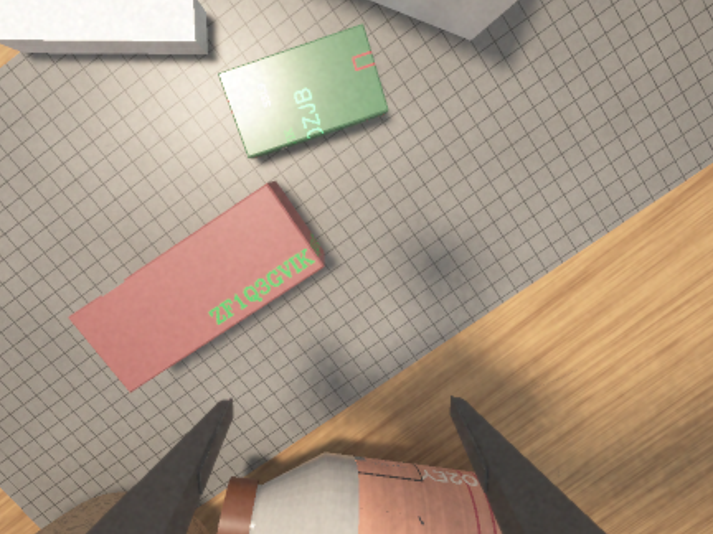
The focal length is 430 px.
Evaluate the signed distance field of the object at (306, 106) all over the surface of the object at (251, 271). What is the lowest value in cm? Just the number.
1.2
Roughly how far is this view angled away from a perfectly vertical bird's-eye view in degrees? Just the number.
14
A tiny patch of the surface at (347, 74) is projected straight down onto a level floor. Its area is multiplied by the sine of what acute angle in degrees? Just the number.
90
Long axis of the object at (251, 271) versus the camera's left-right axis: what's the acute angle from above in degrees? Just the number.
33
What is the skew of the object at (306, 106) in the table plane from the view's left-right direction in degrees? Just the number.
18
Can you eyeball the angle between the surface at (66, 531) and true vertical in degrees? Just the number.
18
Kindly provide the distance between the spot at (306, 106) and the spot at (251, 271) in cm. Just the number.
7.1
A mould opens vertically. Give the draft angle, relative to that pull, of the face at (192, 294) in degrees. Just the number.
90
